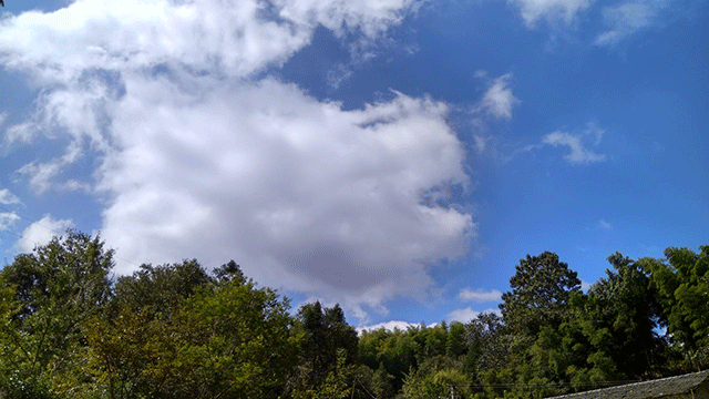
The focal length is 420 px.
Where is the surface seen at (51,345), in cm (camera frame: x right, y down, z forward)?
(-762, 366, 1068)

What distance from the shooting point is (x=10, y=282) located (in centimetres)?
3519

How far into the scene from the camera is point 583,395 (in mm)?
22562

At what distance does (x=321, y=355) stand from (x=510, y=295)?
950 inches

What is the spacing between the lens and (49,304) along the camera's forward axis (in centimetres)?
1139

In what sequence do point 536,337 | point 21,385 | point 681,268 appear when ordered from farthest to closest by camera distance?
point 536,337
point 681,268
point 21,385

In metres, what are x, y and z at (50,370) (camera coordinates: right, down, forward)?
(-7.28, 4.10, 10.17)

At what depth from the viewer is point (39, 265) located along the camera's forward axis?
29.7 meters

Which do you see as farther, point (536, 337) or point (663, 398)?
point (536, 337)

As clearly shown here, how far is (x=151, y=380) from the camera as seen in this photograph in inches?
380

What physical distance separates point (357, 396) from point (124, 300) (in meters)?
21.0

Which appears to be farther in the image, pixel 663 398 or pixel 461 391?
pixel 461 391

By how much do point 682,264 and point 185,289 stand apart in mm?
33535

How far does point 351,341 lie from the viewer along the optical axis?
119 ft

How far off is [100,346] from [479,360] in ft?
138

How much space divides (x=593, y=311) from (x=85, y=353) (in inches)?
1422

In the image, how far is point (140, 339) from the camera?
8.82 meters

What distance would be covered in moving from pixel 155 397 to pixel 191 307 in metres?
2.94

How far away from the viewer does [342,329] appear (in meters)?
36.3

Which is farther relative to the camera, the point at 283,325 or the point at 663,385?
the point at 663,385

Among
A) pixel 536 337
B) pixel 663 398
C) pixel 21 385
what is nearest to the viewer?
pixel 21 385

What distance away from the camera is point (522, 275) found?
47.5m

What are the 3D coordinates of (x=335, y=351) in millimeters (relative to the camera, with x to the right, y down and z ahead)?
(-1603, 12592, 35125)
